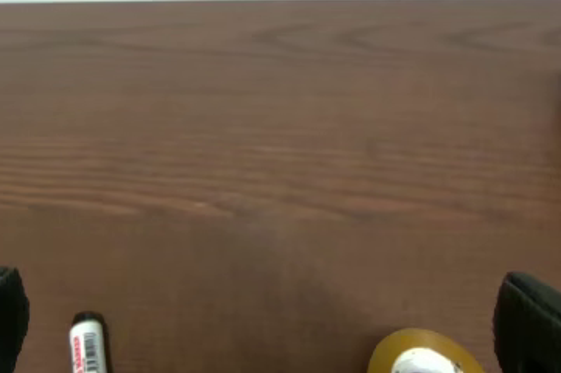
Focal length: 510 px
Seen from the wrist camera, if the arm fetches the tape roll and brings it back to the gripper's starting point, is the trip out a move to the left?
=> No
If you cut the photo in half but wanted to keep the tape roll, which half would you keep, right or left?
=> Right
